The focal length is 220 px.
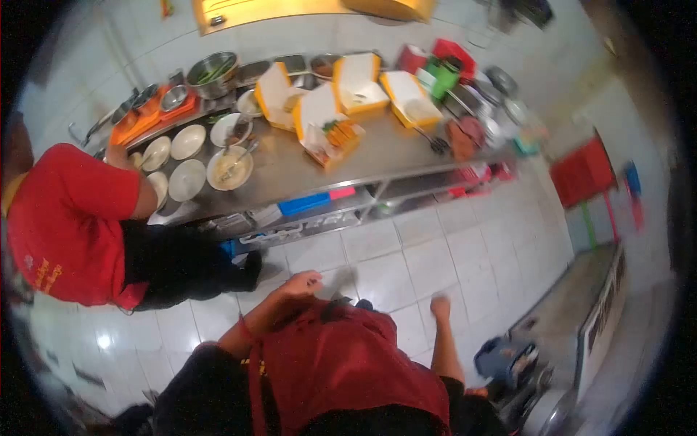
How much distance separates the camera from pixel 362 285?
4.793 feet

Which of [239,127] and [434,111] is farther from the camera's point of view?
[434,111]

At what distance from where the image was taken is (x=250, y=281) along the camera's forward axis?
1297 mm

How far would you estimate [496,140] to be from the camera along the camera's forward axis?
86.8 cm

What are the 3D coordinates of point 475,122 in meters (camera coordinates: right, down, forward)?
(0.617, -0.454, 0.847)

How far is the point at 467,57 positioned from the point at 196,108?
1287 mm

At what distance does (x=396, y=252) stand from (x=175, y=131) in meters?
1.48

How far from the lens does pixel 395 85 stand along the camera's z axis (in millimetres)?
813

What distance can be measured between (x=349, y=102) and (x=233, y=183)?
57.1 centimetres

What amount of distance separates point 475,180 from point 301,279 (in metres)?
1.17

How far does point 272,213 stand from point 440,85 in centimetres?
97.1

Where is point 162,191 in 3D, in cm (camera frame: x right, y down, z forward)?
(-58.8, -8.9, 54.6)

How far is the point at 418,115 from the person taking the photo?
2.712 ft

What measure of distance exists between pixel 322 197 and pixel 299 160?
0.25 meters

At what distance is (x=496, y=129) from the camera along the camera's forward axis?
2.755ft

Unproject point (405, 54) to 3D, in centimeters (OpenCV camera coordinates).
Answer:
(29.9, -80.1, 84.2)

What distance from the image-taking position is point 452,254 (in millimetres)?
1596

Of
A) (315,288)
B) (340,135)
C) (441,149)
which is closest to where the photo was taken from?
(315,288)

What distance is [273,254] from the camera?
4.624 feet

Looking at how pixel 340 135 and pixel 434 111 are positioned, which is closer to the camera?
pixel 340 135

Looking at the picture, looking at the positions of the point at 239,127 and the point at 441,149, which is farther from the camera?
the point at 441,149

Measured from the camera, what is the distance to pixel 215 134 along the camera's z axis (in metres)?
0.66

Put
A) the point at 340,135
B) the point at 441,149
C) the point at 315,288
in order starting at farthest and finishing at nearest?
the point at 441,149 → the point at 340,135 → the point at 315,288
